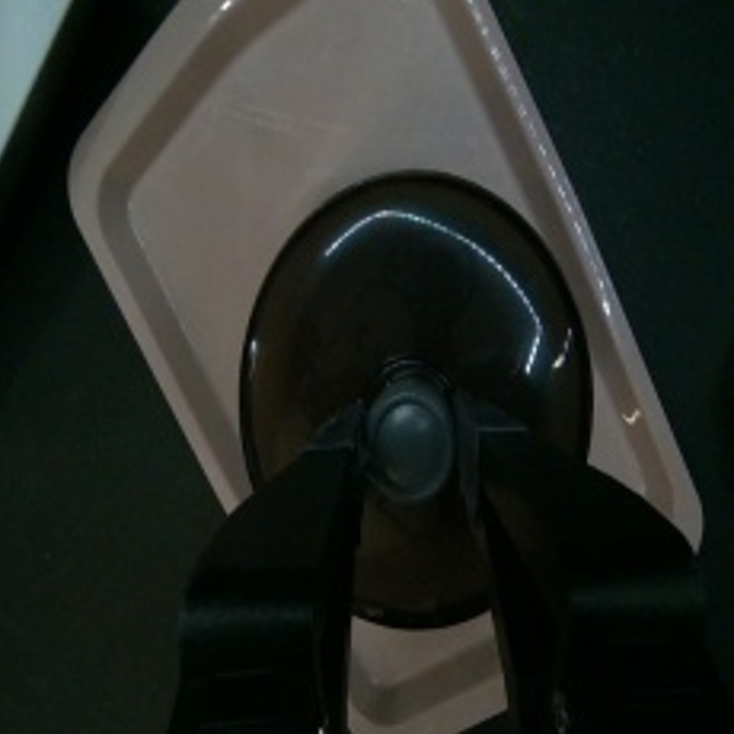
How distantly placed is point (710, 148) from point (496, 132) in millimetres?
77

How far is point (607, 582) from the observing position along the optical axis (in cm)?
7.1

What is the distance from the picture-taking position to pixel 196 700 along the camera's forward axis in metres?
0.070

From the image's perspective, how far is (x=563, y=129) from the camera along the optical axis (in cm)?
17.8

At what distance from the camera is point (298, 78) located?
182 millimetres

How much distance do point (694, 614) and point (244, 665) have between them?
0.213 ft

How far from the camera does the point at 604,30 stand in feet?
0.567

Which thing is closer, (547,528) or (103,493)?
(547,528)

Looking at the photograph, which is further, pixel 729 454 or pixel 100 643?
pixel 100 643

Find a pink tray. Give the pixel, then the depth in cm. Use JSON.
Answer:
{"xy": [279, 103], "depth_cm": 18.3}

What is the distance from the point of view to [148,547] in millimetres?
219

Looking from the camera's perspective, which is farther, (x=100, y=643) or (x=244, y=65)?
(x=100, y=643)

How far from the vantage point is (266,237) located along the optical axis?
19.0cm

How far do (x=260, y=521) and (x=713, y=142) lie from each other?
185mm

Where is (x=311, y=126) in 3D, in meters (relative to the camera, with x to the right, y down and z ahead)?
(-0.020, -0.066, 0.183)

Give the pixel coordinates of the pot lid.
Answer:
[406,314]

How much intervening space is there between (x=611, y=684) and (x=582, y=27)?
16.8cm

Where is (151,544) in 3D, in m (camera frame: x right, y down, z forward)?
(-0.093, 0.057, 0.218)

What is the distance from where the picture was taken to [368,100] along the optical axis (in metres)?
0.180
